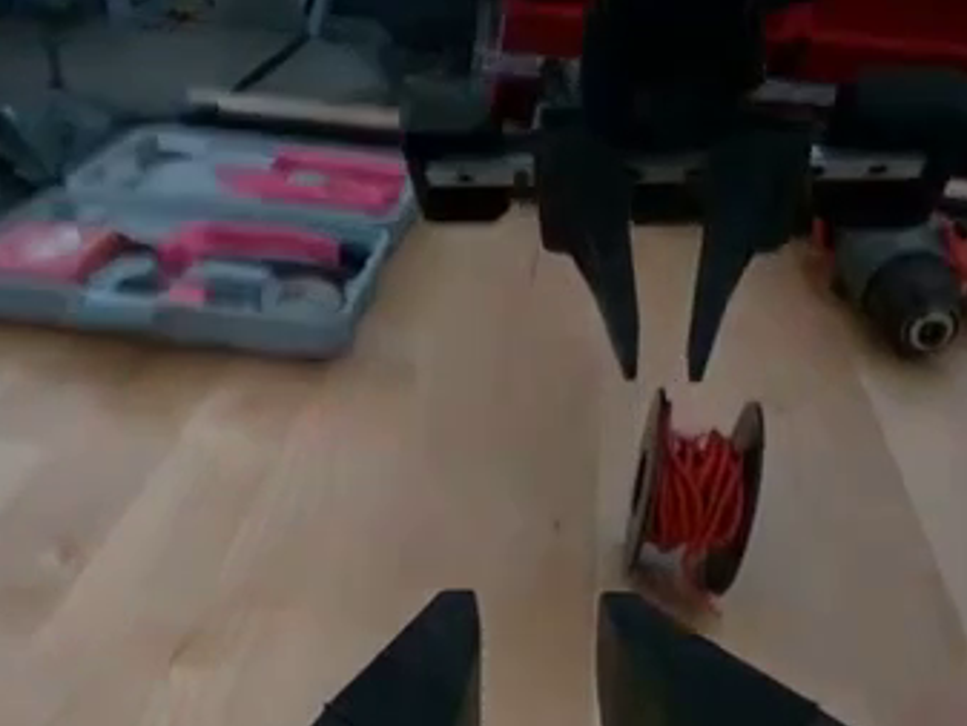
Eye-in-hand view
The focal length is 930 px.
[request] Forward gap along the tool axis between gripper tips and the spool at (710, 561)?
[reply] About 18.5 centimetres
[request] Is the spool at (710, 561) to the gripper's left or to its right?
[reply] Right
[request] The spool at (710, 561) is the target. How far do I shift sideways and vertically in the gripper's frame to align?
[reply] 7.6 centimetres right / 7.9 centimetres down
